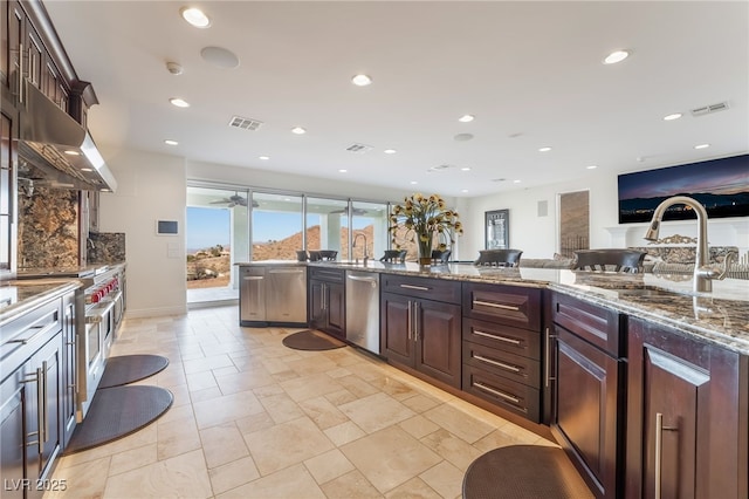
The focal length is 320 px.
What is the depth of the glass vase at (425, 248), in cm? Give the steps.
Opposite edges: (423, 232), (426, 265)
Actual size: about 33.2 cm
Size in pixels = sqrt((426 - 423)^2 + (265 - 232)^2) = 33 px
Depth = focal length * actual size / size in pixels = 320 * 33.2 / 33 = 321.9 cm
